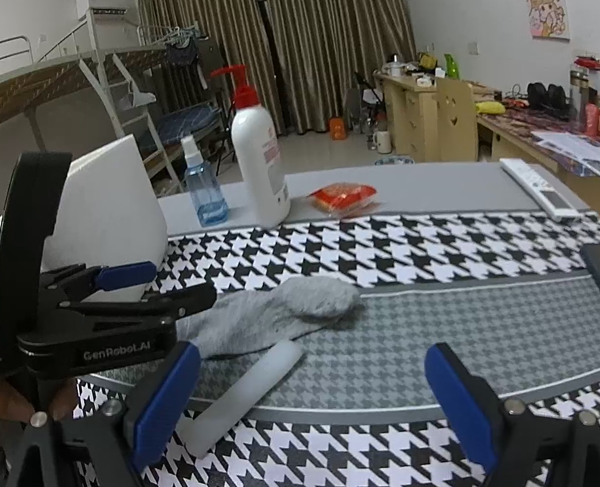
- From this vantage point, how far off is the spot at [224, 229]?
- The camera is 39.1 cm from the spot at [224, 229].
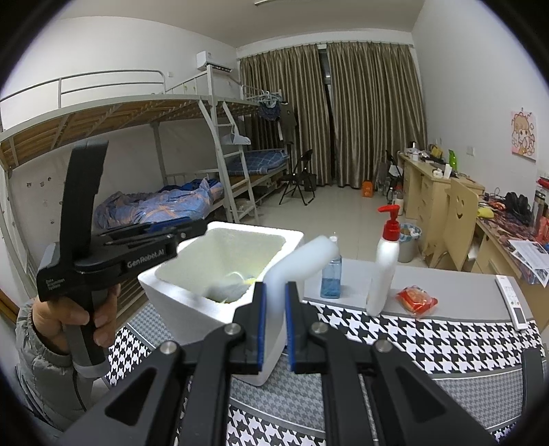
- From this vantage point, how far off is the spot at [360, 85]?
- The camera is 265.8 cm from the spot at [360, 85].
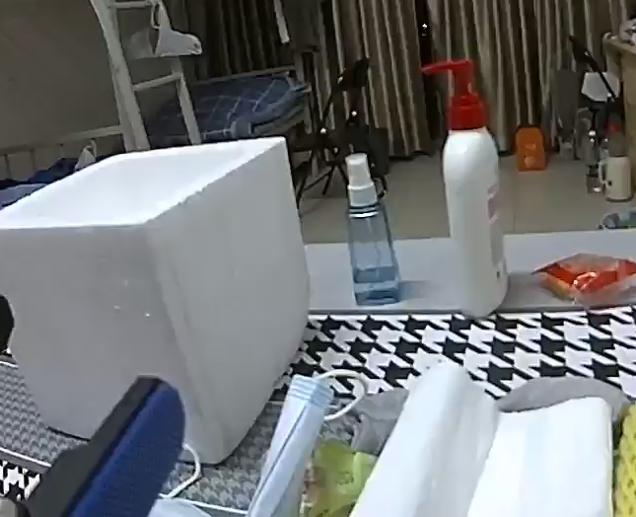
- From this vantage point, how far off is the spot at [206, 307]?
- The camera is 34.7 cm from the spot at [206, 307].
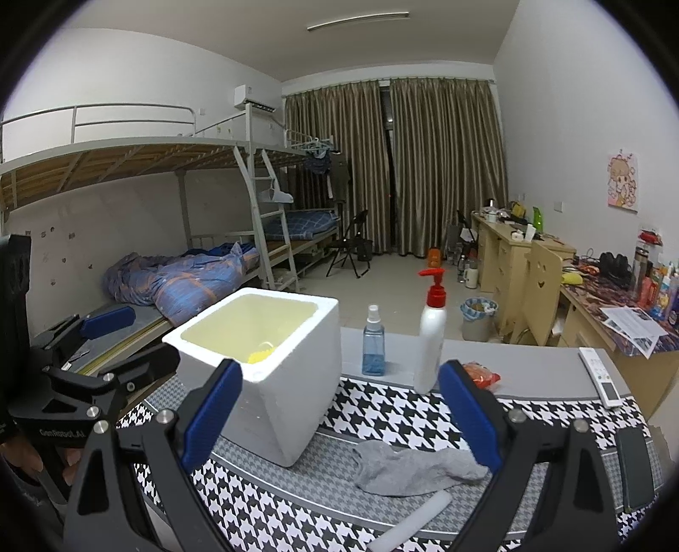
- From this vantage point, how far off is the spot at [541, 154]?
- The camera is 165.1 cm from the spot at [541, 154].
